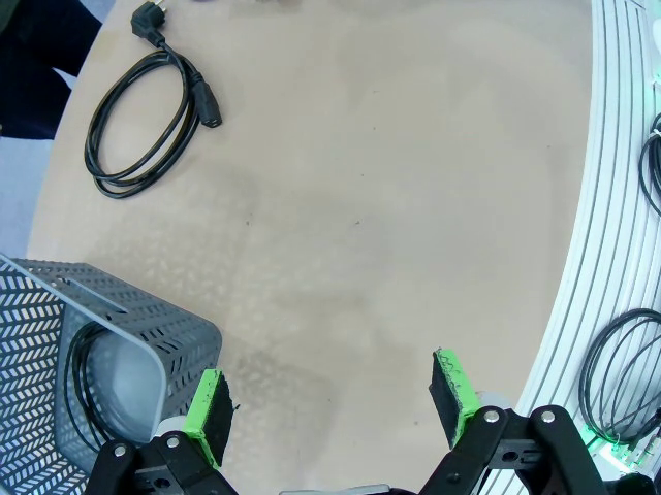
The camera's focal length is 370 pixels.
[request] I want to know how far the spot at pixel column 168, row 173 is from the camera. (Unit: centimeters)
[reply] around 35.0 cm
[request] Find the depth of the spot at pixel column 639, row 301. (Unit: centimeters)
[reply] around 44.3 cm
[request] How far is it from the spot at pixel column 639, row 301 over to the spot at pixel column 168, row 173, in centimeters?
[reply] around 68.1 cm
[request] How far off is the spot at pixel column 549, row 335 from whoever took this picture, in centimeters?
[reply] around 46.1 cm
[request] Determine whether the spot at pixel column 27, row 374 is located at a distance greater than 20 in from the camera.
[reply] no
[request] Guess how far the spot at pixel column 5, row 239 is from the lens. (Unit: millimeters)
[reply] around 1310 mm
